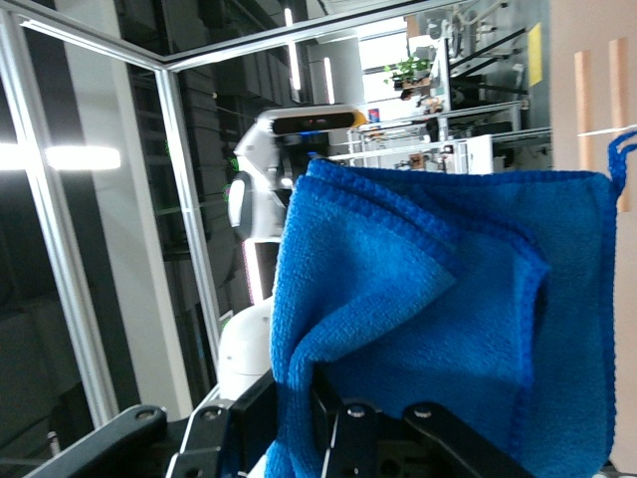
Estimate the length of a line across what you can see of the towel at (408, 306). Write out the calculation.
Real size ≈ 12.4 cm
Endpoints: (275, 306), (612, 306)
Size in the image = 612 - 275 = 337 px
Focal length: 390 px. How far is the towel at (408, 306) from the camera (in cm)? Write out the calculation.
Depth = focal length * real size / size in the image = 390 * 12.4 / 337 = 14.4 cm
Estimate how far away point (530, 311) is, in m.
0.13
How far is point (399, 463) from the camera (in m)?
0.10
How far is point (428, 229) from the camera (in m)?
0.13
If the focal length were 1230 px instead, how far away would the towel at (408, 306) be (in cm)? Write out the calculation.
Depth = focal length * real size / size in the image = 1230 * 12.4 / 337 = 45.3 cm
